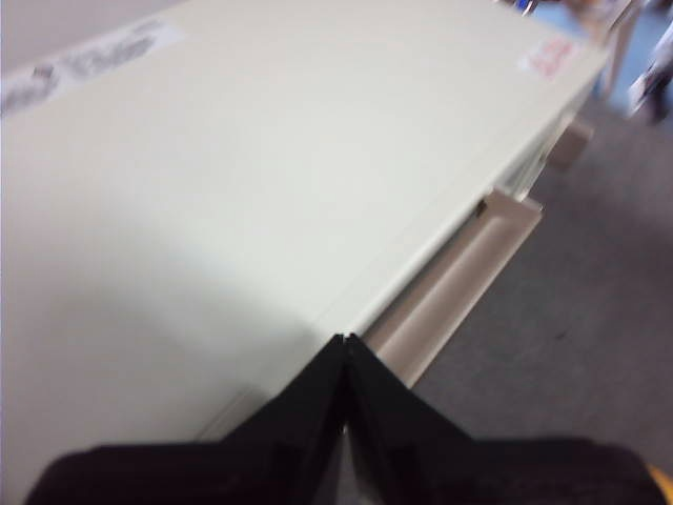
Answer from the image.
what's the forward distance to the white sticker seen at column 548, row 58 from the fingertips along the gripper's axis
Approximately 18.9 centimetres.
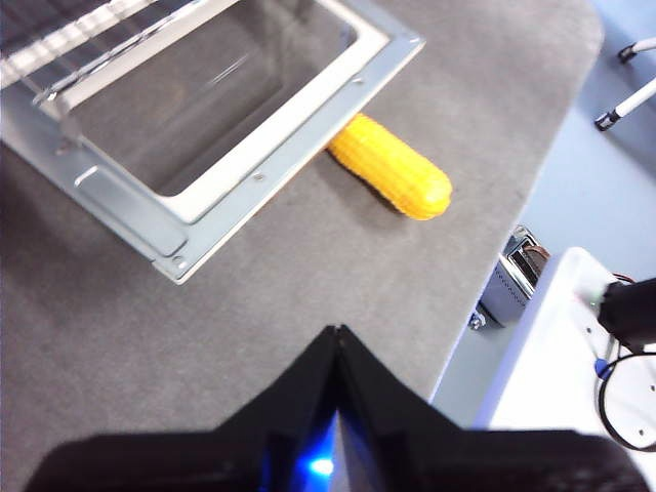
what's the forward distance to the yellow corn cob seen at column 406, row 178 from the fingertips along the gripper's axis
Approximately 26.5 centimetres.
